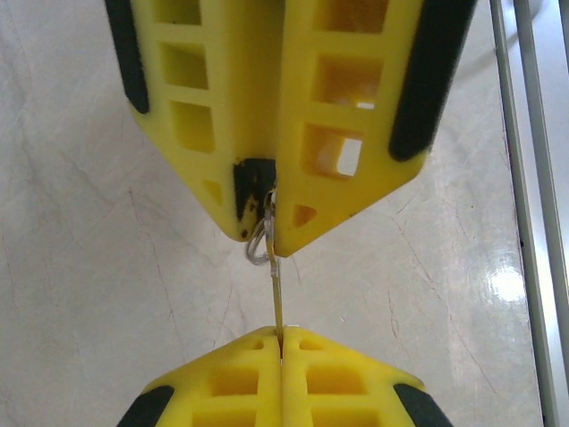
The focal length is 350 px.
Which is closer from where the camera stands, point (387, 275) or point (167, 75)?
point (167, 75)

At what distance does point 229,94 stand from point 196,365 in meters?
0.053

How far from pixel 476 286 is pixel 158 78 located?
0.821 ft

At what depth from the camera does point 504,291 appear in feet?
0.799

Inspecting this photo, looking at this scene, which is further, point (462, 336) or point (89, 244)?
point (89, 244)

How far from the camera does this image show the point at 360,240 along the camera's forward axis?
0.252 meters

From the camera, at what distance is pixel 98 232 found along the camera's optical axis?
26.7cm

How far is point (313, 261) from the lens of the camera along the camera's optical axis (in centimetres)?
25.4

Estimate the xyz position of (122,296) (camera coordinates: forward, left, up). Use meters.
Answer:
(0.264, 0.123, -0.063)

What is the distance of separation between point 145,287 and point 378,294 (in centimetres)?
17.3

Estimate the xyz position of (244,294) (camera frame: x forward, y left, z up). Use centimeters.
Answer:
(25.7, 2.9, -6.0)

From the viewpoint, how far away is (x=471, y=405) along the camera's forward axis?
0.794ft

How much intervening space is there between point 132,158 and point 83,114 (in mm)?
55

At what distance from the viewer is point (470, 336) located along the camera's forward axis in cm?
24.4

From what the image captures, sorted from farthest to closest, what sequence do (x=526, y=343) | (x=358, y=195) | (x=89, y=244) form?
(x=89, y=244)
(x=526, y=343)
(x=358, y=195)

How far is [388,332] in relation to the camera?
0.248 meters

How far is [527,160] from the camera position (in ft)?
0.804
